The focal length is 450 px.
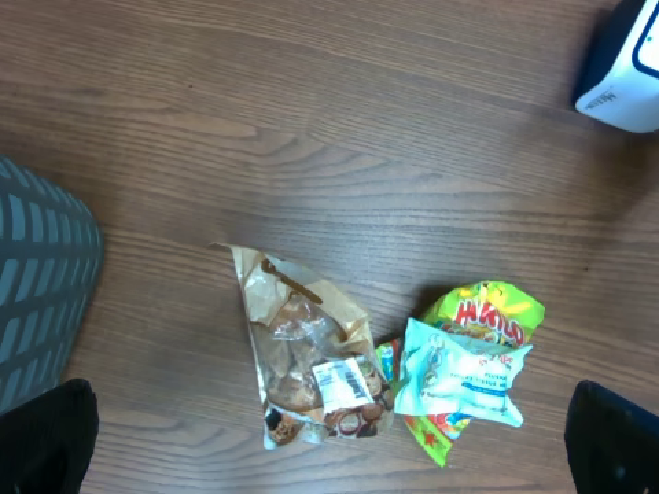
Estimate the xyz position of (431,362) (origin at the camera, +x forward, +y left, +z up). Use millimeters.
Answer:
(376, -86, -98)

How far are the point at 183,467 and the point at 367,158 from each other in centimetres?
34.2

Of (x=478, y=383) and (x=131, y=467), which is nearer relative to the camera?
(x=478, y=383)

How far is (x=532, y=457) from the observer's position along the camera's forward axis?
0.449 m

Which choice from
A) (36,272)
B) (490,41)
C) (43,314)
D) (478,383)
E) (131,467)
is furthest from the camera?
(490,41)

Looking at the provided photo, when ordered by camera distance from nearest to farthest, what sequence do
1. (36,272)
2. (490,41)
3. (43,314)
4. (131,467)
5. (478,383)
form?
1. (36,272)
2. (43,314)
3. (478,383)
4. (131,467)
5. (490,41)

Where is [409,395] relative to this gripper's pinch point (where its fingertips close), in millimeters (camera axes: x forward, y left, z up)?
(282, -69, -92)

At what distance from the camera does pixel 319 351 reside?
1.283ft

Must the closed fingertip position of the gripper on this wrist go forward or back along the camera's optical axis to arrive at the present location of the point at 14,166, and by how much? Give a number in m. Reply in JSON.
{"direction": "forward", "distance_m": 0.161}

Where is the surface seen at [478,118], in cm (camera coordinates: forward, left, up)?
(44.9, -15.0, 12.9)

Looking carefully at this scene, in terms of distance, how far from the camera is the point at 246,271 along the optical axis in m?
0.415

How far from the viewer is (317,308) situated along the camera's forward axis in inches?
15.65

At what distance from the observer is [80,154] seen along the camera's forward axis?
410 mm

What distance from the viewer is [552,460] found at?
45.1cm

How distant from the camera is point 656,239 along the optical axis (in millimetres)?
467

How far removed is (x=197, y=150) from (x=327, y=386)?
0.248 metres

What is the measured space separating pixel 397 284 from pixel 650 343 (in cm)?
27.8

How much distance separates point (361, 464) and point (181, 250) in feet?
0.883

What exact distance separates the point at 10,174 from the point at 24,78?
229mm

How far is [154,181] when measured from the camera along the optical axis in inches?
16.37

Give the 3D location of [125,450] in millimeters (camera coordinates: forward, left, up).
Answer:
(410, 190, -190)

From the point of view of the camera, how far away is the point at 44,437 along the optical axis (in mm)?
78

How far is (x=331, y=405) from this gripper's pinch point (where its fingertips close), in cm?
31.3

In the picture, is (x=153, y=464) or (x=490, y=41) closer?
(x=153, y=464)

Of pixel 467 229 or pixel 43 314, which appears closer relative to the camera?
pixel 43 314

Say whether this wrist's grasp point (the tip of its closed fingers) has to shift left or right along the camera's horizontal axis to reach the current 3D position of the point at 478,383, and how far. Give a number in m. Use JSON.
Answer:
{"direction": "right", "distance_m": 0.127}

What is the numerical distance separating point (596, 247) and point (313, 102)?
1.066ft
